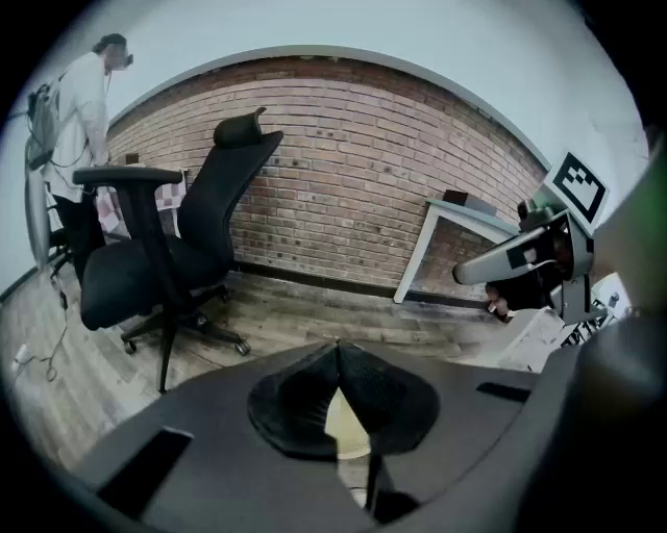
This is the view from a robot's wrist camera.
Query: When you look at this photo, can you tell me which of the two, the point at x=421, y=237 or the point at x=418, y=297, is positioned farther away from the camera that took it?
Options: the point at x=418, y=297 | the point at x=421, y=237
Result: the point at x=418, y=297
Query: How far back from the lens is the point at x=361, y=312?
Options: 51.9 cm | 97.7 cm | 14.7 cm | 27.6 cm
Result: 97.7 cm
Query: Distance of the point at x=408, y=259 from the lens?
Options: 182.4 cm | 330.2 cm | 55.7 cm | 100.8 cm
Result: 100.8 cm
